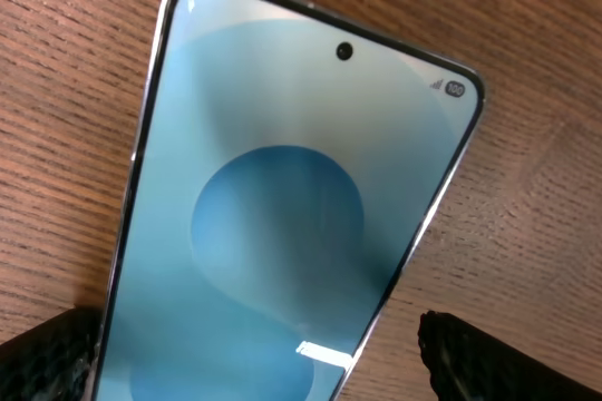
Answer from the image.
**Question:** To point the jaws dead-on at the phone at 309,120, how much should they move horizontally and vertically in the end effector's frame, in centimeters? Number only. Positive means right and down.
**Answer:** (+1.1, -5.3)

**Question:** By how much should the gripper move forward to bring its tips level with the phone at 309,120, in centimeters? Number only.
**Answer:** 0.7

